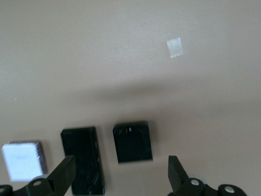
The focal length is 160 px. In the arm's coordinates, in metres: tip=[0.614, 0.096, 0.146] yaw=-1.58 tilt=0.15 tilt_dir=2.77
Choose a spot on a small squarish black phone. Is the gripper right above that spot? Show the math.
Small squarish black phone: at (133, 143)
Where the gripper would land: (130, 112)
Error right in the image ≈ 0.005 m
Error up in the image ≈ -0.057 m
Image right, in the arm's axes = (cos(yaw), sin(yaw)) = (cos(-1.58), sin(-1.58)) = (-0.009, -1.000)
Image up, in the arm's axes = (-sin(yaw), cos(yaw)) = (1.000, -0.009)
Move = error right × image right + error up × image up = 0.005 × (-0.009, -1.000) + (-0.057) × (1.000, -0.009) = (-0.057, -0.004) m
New position = tip + move = (0.614, 0.096) + (-0.057, -0.004) = (0.557, 0.092) m
Length of the move = √((-0.057)² + (-0.004)²) = 0.057 m
Lined up (within 0.02 m)? 0.057 ≥ 0.02, so no
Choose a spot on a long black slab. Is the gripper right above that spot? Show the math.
Long black slab: at (81, 156)
Where the gripper would land: (130, 112)
Error right in the image ≈ -0.104 m
Error up in the image ≈ -0.091 m
Image right, in the arm's axes = (cos(yaw), sin(yaw)) = (cos(-1.58), sin(-1.58)) = (-0.009, -1.000)
Image up, in the arm's axes = (-sin(yaw), cos(yaw)) = (1.000, -0.009)
Move = error right × image right + error up × image up = -0.104 × (-0.009, -1.000) + (-0.091) × (1.000, -0.009) = (-0.090, 0.105) m
New position = tip + move = (0.614, 0.096) + (-0.090, 0.105) = (0.524, 0.201) m
Length of the move = √((-0.090)² + 0.105²) = 0.138 m
Lined up (within 0.02 m)? 0.138 ≥ 0.02, so no
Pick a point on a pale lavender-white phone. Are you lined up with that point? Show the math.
Pale lavender-white phone: at (22, 160)
Where the gripper would land: (130, 112)
Error right in the image ≈ -0.231 m
Error up in the image ≈ -0.099 m
Image right, in the arm's axes = (cos(yaw), sin(yaw)) = (cos(-1.58), sin(-1.58)) = (-0.009, -1.000)
Image up, in the arm's axes = (-sin(yaw), cos(yaw)) = (1.000, -0.009)
Move = error right × image right + error up × image up = -0.231 × (-0.009, -1.000) + (-0.099) × (1.000, -0.009) = (-0.097, 0.232) m
New position = tip + move = (0.614, 0.096) + (-0.097, 0.232) = (0.517, 0.328) m
Length of the move = √((-0.097)² + 0.232²) = 0.251 m
Lined up (within 0.02 m)? 0.251 ≥ 0.02, so no
